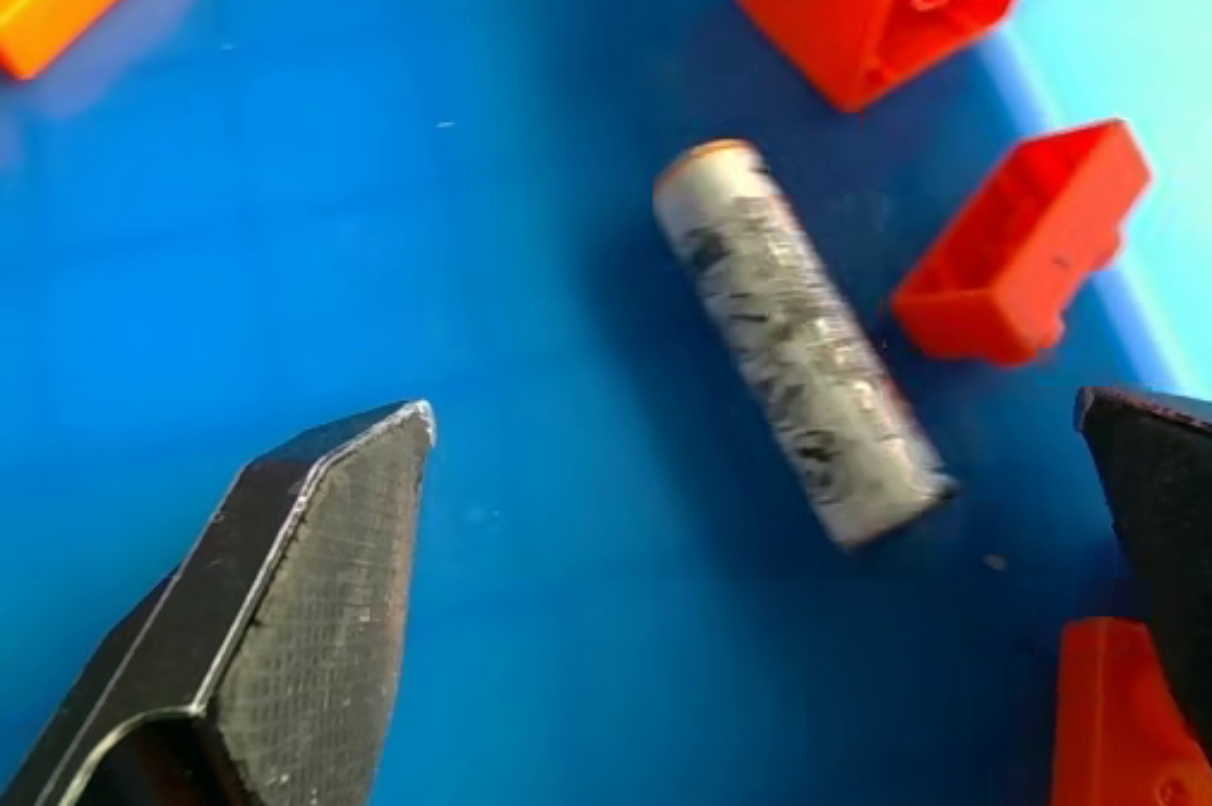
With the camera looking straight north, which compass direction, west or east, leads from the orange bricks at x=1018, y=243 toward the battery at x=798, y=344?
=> West
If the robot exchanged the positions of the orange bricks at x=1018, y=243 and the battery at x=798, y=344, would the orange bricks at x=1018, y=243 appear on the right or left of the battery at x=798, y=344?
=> Left
